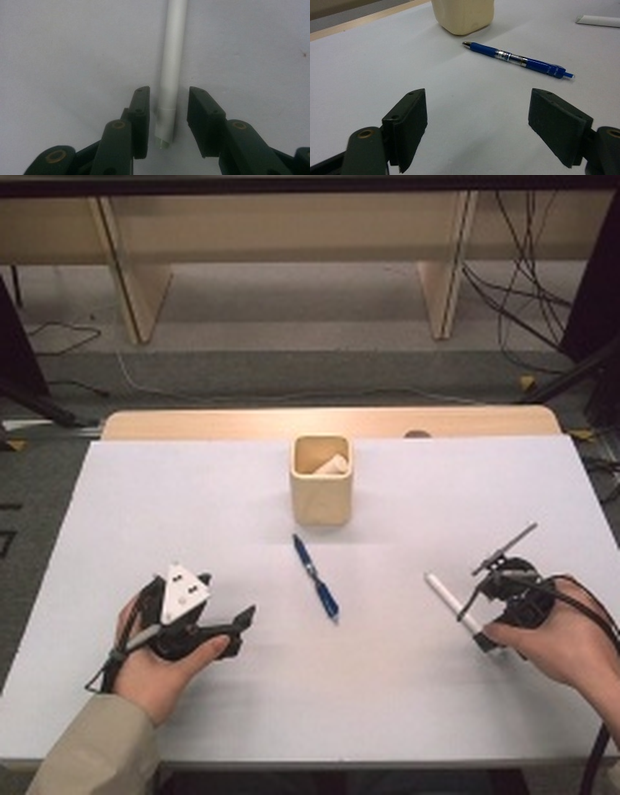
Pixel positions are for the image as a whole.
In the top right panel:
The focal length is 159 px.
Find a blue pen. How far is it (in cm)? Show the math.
Pixel: (515, 58)
Edge pixels: (464, 42), (573, 77)
Span in pixels = √((573 - 464)² + (77 - 42)²) = 114 px
True span ≈ 14.8 cm
Depth = focal length × true span / span in pixels = 159 × 14.8 / 114 = 20.6 cm
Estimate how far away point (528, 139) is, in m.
0.14
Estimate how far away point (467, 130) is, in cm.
15.4
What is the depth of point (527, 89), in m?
0.18
